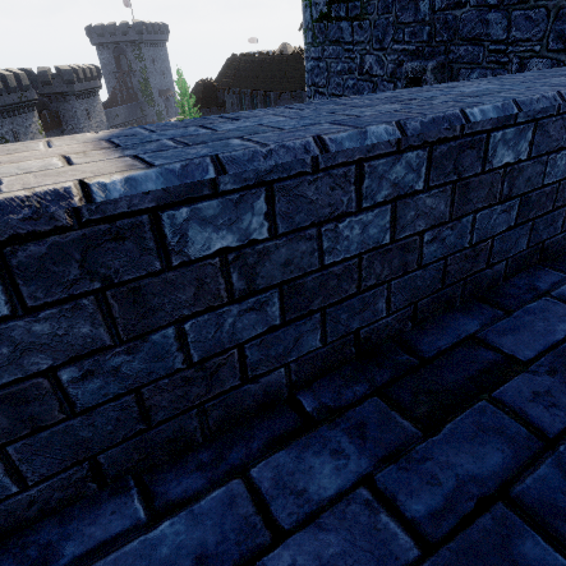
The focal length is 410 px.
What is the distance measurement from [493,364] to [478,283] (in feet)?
1.86

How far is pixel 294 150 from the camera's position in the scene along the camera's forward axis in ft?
4.40

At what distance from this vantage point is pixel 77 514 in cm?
136

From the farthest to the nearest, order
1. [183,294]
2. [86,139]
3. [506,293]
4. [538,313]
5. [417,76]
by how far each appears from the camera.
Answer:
1. [417,76]
2. [506,293]
3. [538,313]
4. [86,139]
5. [183,294]

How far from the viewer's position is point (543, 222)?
7.75 feet

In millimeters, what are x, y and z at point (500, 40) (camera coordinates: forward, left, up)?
(5916, -3228, 3600)

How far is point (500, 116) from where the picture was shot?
1781mm

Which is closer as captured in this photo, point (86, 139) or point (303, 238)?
point (303, 238)

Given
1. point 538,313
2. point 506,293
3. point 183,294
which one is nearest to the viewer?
point 183,294

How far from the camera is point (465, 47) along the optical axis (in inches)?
252

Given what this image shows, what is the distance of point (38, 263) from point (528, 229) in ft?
7.85

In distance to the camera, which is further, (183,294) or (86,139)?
(86,139)

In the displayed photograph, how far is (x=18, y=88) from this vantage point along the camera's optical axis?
45059mm

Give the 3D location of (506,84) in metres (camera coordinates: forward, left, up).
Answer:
(2.44, -1.37, 1.21)

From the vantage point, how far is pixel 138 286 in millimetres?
1220

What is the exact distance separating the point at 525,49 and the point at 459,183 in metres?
5.49

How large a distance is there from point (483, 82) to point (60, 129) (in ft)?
224

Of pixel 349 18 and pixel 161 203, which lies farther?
pixel 349 18

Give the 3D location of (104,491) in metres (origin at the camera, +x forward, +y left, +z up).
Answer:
(1.43, 0.61, -0.71)

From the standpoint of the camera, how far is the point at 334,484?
4.47ft

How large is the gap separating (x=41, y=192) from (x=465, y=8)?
7401 mm

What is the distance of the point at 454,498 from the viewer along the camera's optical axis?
129 centimetres

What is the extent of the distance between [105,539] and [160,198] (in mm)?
1054
